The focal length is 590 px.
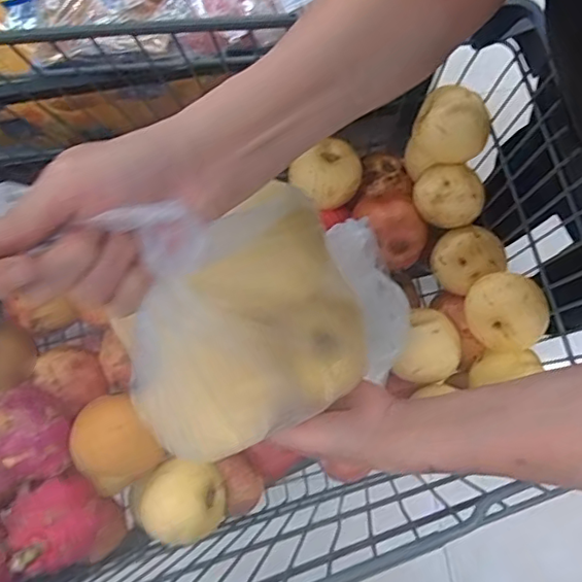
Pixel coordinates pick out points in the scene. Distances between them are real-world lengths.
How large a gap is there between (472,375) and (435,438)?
0.237m

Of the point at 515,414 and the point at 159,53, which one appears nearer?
the point at 515,414

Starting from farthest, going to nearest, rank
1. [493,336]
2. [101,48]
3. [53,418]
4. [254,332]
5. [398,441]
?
[53,418]
[493,336]
[101,48]
[398,441]
[254,332]

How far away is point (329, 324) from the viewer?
0.449 meters

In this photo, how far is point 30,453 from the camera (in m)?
0.643

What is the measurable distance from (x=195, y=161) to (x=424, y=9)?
7.00 inches

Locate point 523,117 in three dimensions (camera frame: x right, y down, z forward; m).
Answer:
(0.369, -0.274, 0.895)

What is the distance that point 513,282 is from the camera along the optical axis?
1.912ft

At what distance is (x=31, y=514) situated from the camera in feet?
2.153

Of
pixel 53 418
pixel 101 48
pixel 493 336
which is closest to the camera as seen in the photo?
pixel 101 48

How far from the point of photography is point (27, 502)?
0.666 metres

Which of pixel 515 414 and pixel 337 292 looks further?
pixel 337 292

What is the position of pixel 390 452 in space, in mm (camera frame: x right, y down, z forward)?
(74, 117, 444)

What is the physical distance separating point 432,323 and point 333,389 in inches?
8.61

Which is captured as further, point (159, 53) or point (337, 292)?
point (159, 53)

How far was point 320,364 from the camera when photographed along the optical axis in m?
0.444

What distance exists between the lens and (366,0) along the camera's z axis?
0.335 m

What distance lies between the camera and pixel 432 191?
63.7cm

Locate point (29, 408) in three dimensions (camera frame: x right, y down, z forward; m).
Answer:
(-0.277, 0.122, 0.671)

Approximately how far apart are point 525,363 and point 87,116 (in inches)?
21.40

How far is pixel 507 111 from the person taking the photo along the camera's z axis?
2.989ft

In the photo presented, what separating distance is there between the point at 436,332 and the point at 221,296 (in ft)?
1.122

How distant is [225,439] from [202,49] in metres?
0.362
